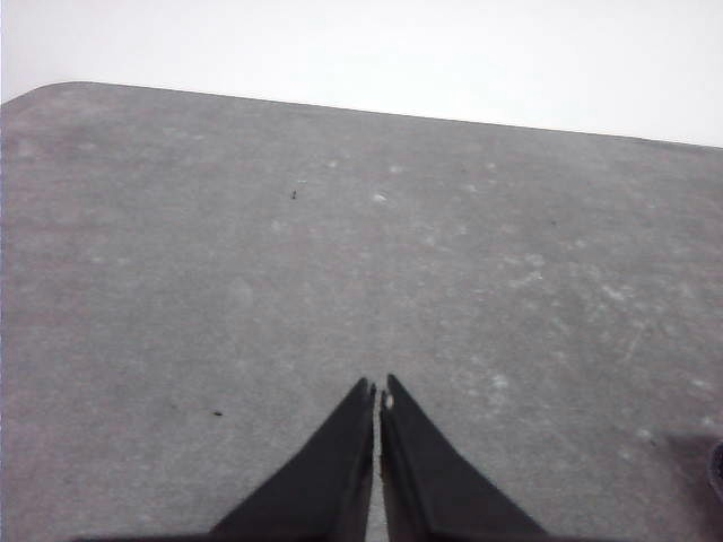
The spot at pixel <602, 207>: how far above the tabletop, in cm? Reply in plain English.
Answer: Its height is 0.0 centimeters.
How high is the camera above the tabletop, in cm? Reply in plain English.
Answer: It's 20.6 centimeters up.
